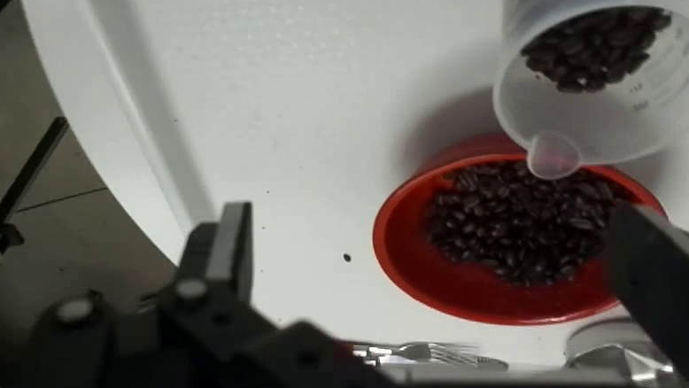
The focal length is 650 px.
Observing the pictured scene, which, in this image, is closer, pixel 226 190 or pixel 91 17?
pixel 91 17

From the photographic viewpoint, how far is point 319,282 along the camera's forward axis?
538 millimetres

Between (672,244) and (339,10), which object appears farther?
(339,10)

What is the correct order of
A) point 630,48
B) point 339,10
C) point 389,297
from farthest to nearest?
point 389,297, point 339,10, point 630,48

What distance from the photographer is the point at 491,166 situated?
39.3 cm

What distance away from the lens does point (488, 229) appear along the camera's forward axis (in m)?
0.43

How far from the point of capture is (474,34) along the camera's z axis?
34.6 centimetres

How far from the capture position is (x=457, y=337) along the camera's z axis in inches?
22.42

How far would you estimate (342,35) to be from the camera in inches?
14.01

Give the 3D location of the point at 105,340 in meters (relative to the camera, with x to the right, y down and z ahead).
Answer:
(-0.037, 0.023, 0.100)

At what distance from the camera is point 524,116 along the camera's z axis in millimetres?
288

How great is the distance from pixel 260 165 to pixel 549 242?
19.4cm

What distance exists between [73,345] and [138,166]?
0.39 metres

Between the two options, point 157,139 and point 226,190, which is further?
point 226,190

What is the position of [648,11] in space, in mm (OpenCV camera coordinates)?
(129, -78, 281)

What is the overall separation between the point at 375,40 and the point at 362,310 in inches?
10.87

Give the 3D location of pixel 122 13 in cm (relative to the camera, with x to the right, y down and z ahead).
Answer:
(-12.7, -10.3, 36.0)

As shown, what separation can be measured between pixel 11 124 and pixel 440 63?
1.48m

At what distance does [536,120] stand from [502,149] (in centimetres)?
4.6

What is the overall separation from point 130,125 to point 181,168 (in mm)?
46

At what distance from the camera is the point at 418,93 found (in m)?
0.38

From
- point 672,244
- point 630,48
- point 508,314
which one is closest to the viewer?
point 672,244

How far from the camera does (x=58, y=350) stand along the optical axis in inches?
3.83
